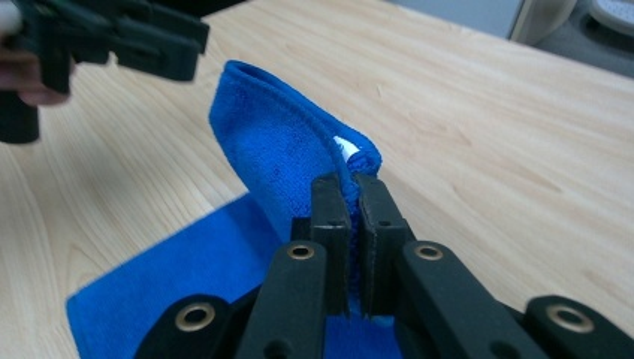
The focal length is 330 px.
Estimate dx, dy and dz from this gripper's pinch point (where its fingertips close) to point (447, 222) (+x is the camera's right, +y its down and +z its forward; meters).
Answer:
(0.082, 0.021, 0.110)

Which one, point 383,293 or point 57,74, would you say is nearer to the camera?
point 383,293

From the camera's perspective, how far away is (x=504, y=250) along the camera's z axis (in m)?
0.206

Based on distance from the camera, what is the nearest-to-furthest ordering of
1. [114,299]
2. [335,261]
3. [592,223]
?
[335,261] < [114,299] < [592,223]

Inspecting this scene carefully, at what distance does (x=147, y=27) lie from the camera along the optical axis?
6.58 inches

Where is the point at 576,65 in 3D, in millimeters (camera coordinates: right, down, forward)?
(272, -120, 336)

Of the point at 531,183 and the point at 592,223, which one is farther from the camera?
the point at 531,183

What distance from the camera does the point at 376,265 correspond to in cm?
7.7

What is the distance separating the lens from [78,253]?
0.740ft

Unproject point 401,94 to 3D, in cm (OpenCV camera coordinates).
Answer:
(8.5, -8.5, 32.1)

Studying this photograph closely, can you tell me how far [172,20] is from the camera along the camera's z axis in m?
0.227

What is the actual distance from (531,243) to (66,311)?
0.293 meters

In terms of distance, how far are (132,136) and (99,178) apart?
0.053m

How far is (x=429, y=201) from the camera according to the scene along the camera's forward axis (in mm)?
235

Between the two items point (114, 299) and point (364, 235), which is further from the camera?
point (114, 299)

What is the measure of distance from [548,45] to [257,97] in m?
1.791

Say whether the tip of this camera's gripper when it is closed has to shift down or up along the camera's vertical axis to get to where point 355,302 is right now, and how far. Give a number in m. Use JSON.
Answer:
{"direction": "down", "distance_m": 0.026}

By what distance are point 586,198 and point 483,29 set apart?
139.2 centimetres

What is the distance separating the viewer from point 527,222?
21.9 centimetres

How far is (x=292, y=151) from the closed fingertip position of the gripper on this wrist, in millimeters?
25

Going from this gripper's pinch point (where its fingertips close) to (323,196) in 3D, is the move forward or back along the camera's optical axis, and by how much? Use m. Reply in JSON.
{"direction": "back", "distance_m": 0.023}

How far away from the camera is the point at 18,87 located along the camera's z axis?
194 millimetres

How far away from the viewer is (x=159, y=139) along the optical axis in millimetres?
301

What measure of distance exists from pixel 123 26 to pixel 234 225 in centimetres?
13.3

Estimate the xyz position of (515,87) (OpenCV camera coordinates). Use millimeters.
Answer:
(198, -92, 319)

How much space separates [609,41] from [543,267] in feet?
5.958

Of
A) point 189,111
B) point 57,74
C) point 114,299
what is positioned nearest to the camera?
point 57,74
